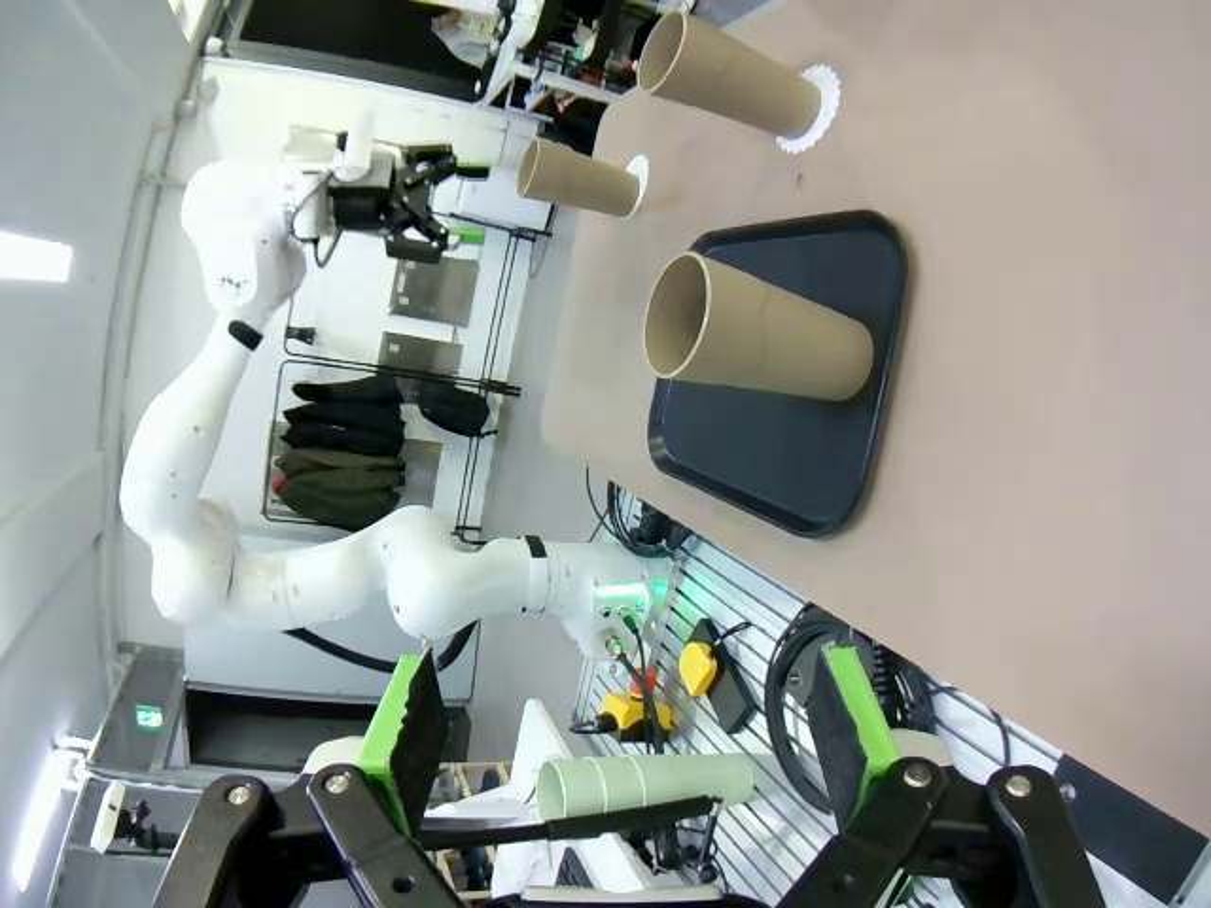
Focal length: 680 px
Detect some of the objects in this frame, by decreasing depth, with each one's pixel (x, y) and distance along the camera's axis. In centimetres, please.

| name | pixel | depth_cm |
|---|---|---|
| dark jacket | [375, 388] | 381.2 |
| dark jacket | [294, 462] | 380.0 |
| dark jacket | [324, 498] | 379.8 |
| dark jacket | [369, 417] | 379.3 |
| dark jacket | [303, 434] | 372.3 |
| green exit sign | [148, 717] | 358.5 |
| yellow plug | [699, 664] | 84.8 |
| brown cardboard cup | [549, 173] | 84.2 |
| black tray | [795, 464] | 55.9 |
| white paper doily | [822, 76] | 55.8 |
| brown cardboard cup | [685, 59] | 49.1 |
| brown cardboard cup | [706, 322] | 40.8 |

